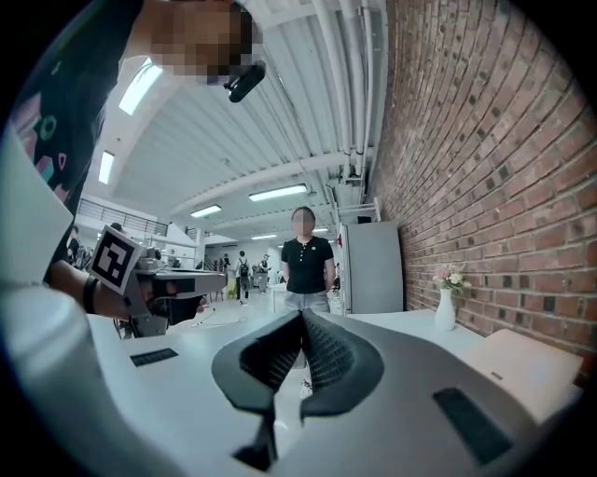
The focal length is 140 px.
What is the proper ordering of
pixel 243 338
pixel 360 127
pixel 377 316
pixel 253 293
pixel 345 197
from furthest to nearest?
pixel 253 293 → pixel 345 197 → pixel 360 127 → pixel 377 316 → pixel 243 338

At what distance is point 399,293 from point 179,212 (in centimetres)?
548.5

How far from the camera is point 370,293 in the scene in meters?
1.213

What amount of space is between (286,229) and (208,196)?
2.368m

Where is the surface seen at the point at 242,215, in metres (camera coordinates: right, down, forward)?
(-1.914, -0.765, 4.331)

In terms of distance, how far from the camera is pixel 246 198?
343.4cm

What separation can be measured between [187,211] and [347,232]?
4.665 meters

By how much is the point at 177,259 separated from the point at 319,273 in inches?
229.66

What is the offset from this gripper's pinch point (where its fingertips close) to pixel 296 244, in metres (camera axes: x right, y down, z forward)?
(-0.030, -0.009, 1.004)

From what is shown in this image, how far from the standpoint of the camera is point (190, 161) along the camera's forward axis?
6.815ft

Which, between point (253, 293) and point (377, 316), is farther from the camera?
point (253, 293)

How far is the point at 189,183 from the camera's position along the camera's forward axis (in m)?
2.714

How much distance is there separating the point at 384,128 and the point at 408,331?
186.4 cm

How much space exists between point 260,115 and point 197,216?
3968 mm

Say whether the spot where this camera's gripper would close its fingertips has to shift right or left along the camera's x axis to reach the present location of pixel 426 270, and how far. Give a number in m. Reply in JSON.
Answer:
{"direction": "right", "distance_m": 0.949}

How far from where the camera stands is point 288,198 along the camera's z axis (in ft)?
11.633

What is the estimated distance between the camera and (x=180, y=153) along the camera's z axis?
1823mm

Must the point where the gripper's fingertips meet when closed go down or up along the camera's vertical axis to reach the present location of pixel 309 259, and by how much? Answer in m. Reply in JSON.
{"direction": "down", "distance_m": 0.099}

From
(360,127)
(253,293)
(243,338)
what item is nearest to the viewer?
(243,338)

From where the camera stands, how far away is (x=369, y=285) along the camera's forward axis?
4.031 ft

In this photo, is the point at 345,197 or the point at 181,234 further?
the point at 181,234

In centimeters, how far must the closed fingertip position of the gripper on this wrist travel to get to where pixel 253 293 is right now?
458.5

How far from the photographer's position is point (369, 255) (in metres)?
1.280

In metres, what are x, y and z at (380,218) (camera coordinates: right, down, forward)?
(1.116, -0.291, 1.810)

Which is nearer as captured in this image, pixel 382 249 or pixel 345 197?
pixel 382 249

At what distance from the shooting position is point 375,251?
1.273m

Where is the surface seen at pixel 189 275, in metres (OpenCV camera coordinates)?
(-0.149, 0.049, 0.156)
